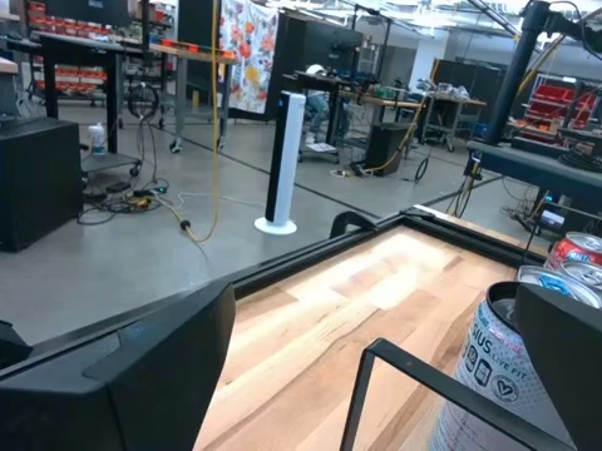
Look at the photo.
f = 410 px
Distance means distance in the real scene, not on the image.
**Based on this photo, what's the distance between the spot at column 504, row 125 and the spot at column 566, row 68? Roughly is fine.**
~14 ft

**From the spot at column 420, row 268, how far is the spot at column 92, row 229? Roughly is fine.**
~7 ft

**The spot at column 92, row 229 is how far from the camera? Roughly is fine.**
~8 ft

**What's the range from the camera to the spot at column 248, row 30? Roughly is fine.**
~15 ft

**Which is farther from the spot the photo was taken from, the spot at column 504, row 125 or the spot at column 566, row 68?**
the spot at column 566, row 68

**Give me the range from the camera to the spot at column 420, row 268. Roughly is fine.**
~2 ft

